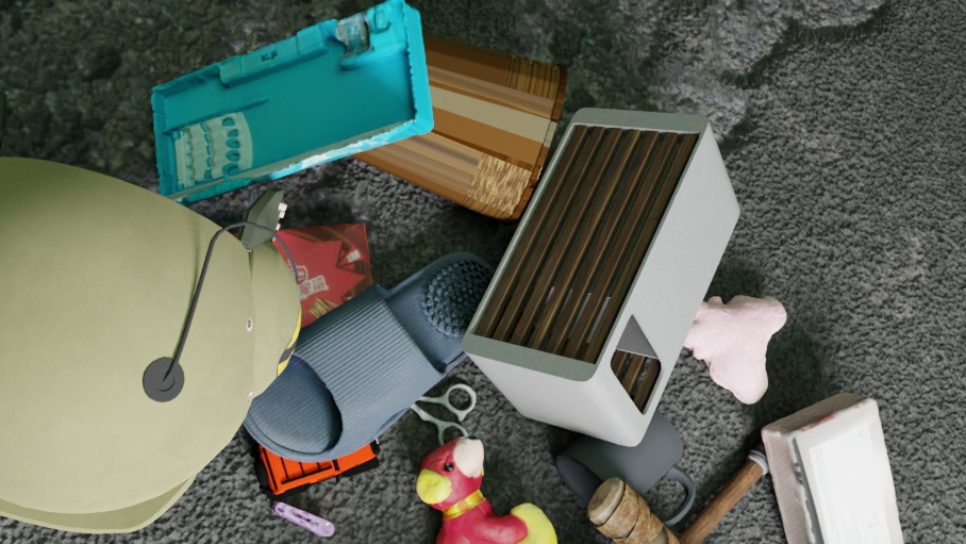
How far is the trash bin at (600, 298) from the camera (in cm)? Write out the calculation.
Endpoints: (673, 113), (539, 422)
Actual size ≈ 26.7 cm
Size in the image = √((673 - 539)² + (422 - 113)²) = 337 px
Focal length ≈ 980 px
Distance from the camera = focal length · actual size / size in the image = 980 · 26.7 / 337 = 77.6 cm
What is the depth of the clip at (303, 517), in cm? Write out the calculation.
Endpoints: (272, 503), (334, 533)
Actual size ≈ 5.3 cm
Size in the image = √((334 - 272)² + (533 - 503)²) = 69 px
Distance from the camera = focal length · actual size / size in the image = 980 · 5.3 / 69 = 75.3 cm
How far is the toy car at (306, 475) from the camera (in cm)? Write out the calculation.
Endpoints: (255, 468), (378, 464)
Actual size ≈ 9.5 cm
Size in the image = √((378 - 255)² + (468 - 464)²) = 123 px
Distance from the camera = focal length · actual size / size in the image = 980 · 9.5 / 123 = 75.7 cm
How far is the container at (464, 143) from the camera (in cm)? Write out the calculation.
Endpoints: (366, 151), (517, 217)
Actual size ≈ 13.1 cm
Size in the image = √((517 - 366)² + (217 - 151)²) = 165 px
Distance from the camera = focal length · actual size / size in the image = 980 · 13.1 / 165 = 77.8 cm
